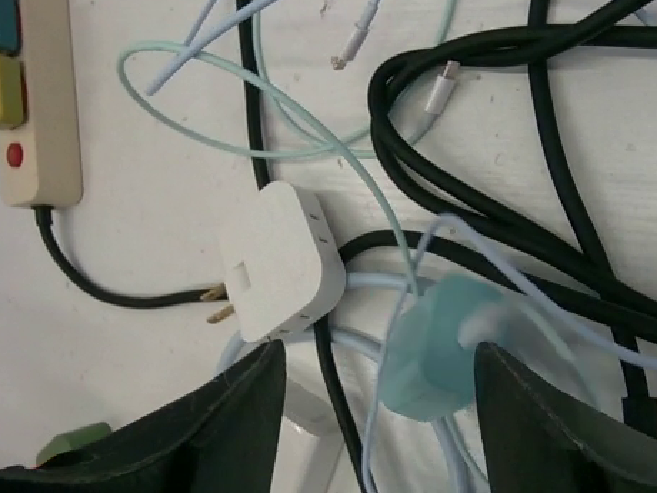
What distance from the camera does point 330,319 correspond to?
265 millimetres

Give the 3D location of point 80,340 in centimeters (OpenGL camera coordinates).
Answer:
(-16.5, -6.3, -38.7)

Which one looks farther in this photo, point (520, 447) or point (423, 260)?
point (423, 260)

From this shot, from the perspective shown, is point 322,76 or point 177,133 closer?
point 322,76

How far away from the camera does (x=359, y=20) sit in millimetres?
259

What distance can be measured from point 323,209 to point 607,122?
0.129 m

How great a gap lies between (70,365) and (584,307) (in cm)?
34.2

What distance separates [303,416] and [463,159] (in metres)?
0.131

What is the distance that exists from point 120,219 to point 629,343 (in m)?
0.297

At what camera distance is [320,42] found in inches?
10.72

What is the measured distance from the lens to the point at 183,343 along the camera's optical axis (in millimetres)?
328

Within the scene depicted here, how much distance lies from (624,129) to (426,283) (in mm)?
95

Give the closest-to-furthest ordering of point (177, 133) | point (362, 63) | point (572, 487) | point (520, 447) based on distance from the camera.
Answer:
1. point (572, 487)
2. point (520, 447)
3. point (362, 63)
4. point (177, 133)

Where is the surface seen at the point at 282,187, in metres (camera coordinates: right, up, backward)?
(-0.020, 0.025, -0.254)

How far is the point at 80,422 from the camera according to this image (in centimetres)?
38.8

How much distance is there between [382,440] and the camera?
249 millimetres

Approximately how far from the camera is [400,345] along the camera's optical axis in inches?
8.05

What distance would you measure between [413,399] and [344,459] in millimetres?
84

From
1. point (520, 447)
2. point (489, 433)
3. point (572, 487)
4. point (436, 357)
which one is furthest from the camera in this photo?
point (436, 357)

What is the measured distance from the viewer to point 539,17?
8.07 inches

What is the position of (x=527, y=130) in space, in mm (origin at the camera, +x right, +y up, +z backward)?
(76, 44, -212)

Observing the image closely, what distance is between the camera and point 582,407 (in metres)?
0.092

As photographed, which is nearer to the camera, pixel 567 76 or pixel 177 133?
pixel 567 76
